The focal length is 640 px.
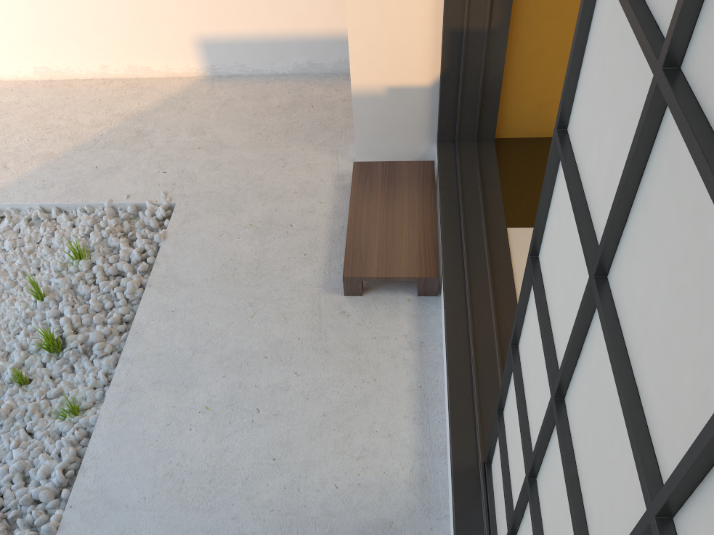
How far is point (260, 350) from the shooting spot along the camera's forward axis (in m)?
2.25

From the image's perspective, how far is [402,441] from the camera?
1958 millimetres

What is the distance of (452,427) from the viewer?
1831 mm

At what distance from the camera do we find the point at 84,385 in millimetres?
2232

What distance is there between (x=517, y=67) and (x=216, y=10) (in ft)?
5.33

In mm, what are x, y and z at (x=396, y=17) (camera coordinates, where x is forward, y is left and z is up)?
(2517, -150, 934)

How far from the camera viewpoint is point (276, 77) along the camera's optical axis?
360 centimetres

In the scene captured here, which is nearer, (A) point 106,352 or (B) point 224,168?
(A) point 106,352

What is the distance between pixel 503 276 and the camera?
88.7 inches

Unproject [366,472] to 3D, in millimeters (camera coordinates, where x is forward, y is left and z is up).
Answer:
(1891, -29, -619)

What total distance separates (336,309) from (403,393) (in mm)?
447

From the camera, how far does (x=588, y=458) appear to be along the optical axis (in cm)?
81

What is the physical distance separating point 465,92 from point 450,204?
0.48 m

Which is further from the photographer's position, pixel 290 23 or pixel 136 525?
pixel 290 23

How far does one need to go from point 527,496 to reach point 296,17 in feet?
9.36

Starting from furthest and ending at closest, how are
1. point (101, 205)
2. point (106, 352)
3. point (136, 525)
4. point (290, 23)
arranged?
point (290, 23), point (101, 205), point (106, 352), point (136, 525)

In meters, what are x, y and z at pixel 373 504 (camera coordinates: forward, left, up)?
(1.81, -0.05, -0.69)

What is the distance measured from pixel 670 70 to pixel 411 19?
2082mm

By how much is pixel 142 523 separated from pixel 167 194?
155cm

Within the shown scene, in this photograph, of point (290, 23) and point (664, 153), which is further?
point (290, 23)

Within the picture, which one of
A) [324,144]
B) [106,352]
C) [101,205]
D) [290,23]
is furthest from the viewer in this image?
[290,23]

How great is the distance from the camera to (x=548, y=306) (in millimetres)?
1075

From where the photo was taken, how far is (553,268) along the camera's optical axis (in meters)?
1.05
